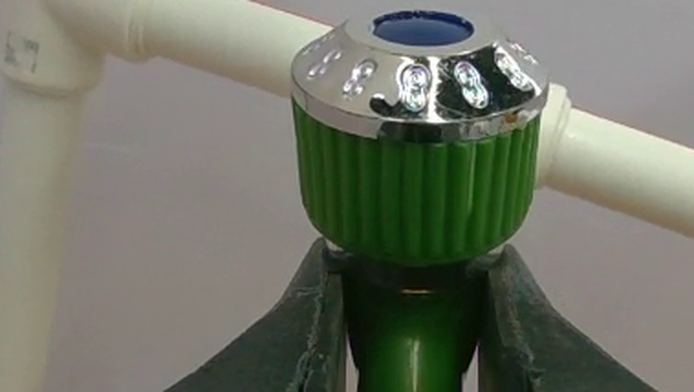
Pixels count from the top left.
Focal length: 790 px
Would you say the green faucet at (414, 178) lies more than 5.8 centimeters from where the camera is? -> yes
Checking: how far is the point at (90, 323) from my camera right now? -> 55.4 centimeters
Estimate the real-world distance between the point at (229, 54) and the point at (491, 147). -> 14.7 centimeters
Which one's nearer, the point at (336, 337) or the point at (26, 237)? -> the point at (336, 337)
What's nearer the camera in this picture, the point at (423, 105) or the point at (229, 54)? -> the point at (423, 105)
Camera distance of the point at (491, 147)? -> 11.0 centimeters
